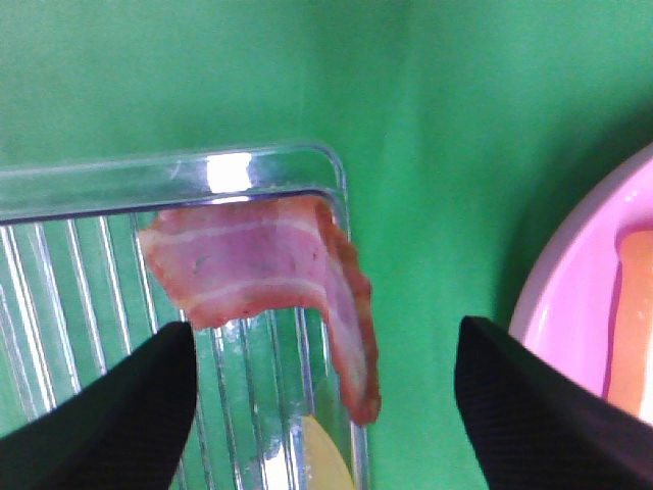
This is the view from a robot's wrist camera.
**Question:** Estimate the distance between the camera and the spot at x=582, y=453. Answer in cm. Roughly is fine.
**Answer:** 7 cm.

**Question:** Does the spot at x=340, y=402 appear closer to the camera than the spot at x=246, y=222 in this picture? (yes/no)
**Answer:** No.

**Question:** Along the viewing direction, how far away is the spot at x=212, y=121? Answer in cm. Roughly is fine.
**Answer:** 18 cm.

